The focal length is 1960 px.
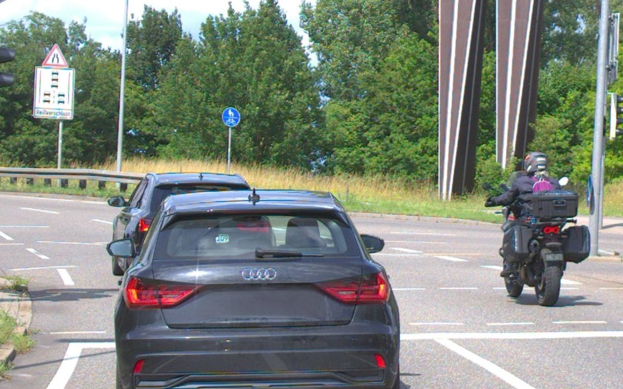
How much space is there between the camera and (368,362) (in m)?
11.1

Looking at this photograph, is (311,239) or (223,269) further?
(311,239)

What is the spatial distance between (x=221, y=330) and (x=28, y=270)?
54.5 ft

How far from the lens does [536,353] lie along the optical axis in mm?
16182

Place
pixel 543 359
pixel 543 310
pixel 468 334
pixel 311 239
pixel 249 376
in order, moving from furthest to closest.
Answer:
pixel 543 310 → pixel 468 334 → pixel 543 359 → pixel 311 239 → pixel 249 376

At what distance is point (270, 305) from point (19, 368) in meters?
3.90

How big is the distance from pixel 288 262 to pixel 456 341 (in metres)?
6.29

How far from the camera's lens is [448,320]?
19.5 metres

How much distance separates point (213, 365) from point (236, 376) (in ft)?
0.57

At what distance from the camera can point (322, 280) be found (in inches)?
439

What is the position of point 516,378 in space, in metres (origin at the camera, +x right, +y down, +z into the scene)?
(1.50, 1.34, 14.34)

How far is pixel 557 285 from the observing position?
21529 mm

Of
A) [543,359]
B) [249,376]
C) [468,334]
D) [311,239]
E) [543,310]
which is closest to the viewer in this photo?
[249,376]

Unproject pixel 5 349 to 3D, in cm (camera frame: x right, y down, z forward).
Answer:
(-244, 123, 1569)

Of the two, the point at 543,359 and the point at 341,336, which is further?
the point at 543,359

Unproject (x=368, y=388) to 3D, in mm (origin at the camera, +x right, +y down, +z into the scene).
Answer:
(325, 1102, 11191)

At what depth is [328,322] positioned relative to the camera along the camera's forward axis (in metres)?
11.1

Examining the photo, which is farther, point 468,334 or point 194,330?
point 468,334

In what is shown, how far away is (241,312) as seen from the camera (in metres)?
11.3

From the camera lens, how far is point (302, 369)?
11.1m

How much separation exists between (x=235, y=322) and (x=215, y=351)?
20 centimetres

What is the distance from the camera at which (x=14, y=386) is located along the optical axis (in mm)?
14129

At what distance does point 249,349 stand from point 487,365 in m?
4.54
